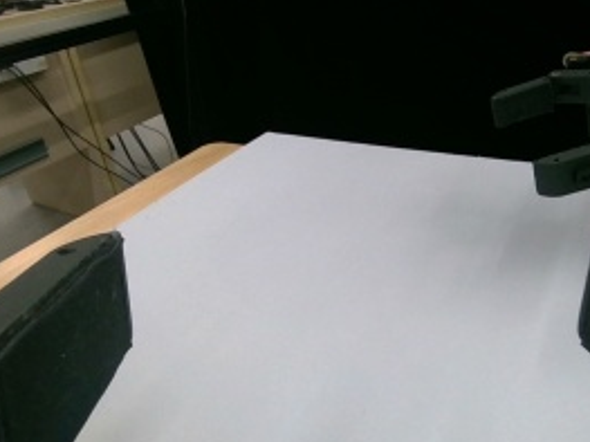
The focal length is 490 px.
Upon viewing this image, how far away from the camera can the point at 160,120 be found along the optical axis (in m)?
1.924

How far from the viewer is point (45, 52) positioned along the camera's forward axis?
3.599ft

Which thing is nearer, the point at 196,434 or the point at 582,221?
the point at 196,434

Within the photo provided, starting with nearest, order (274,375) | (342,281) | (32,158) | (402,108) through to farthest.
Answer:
(274,375) < (342,281) < (402,108) < (32,158)

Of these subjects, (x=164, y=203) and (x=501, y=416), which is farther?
(x=164, y=203)

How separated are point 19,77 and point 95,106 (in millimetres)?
266

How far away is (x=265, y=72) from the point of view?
62.29 inches

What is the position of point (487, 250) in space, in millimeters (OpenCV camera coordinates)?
(146, 22, 366)

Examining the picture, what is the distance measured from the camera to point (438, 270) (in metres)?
0.353

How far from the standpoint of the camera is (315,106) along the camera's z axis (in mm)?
1518

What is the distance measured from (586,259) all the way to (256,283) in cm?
23.9

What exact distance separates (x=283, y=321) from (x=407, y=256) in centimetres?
11.1

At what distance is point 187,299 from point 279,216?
0.127m

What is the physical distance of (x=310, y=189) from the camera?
490mm

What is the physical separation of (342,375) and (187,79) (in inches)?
51.51

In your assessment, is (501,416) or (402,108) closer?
(501,416)

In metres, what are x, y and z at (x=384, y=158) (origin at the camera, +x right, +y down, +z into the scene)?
(0.098, -0.069, 0.530)

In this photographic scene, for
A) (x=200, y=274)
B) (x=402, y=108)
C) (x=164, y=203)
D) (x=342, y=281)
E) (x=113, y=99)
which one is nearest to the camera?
(x=342, y=281)

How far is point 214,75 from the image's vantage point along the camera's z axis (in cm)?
148.2

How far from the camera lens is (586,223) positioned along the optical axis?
379 mm

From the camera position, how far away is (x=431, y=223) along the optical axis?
1.340 ft

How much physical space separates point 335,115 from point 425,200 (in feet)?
3.514

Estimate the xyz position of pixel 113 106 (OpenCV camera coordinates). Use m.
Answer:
(-0.601, -0.379, 1.618)
